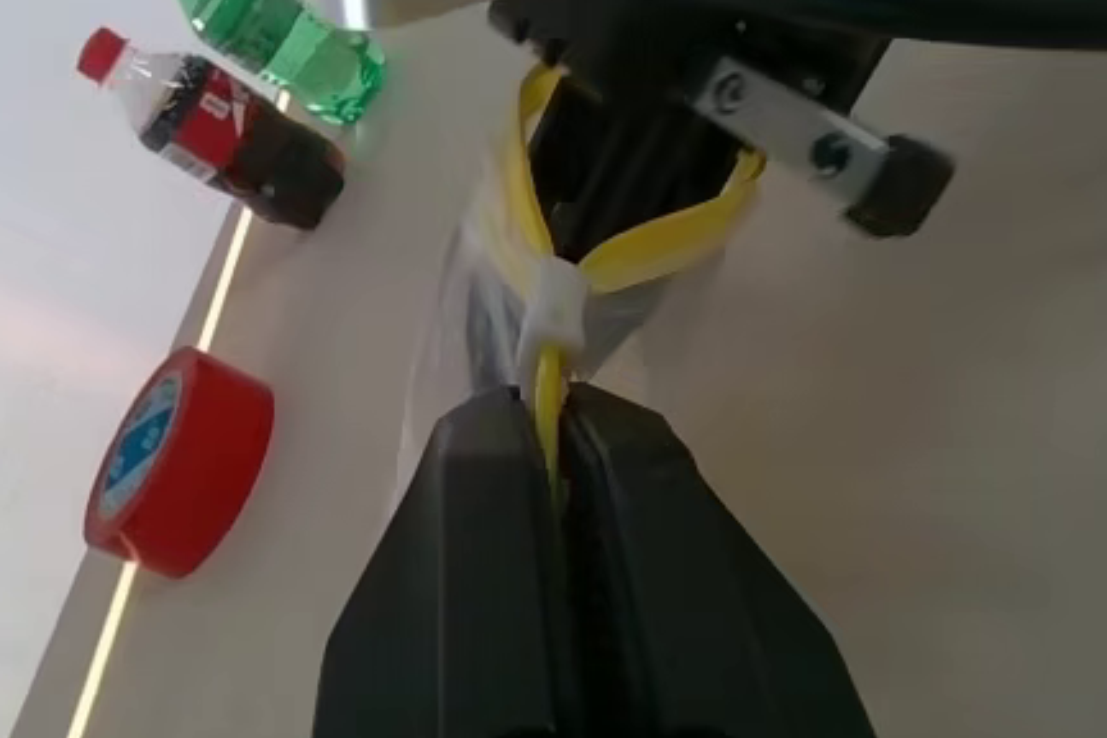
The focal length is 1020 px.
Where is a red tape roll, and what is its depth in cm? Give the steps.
Pixel: (178, 472)
Edges: (135, 559), (231, 366)
Apparent size = √((231 − 135)² + (559 − 366)²) = 216 px
Physical size ≈ 10.4 cm
Distance from the camera = focal length × physical size ÷ apparent size = 1020 × 10.4 ÷ 216 = 49.1 cm
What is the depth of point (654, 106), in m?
0.14
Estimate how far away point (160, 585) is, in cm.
52.8
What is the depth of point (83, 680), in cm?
55.0
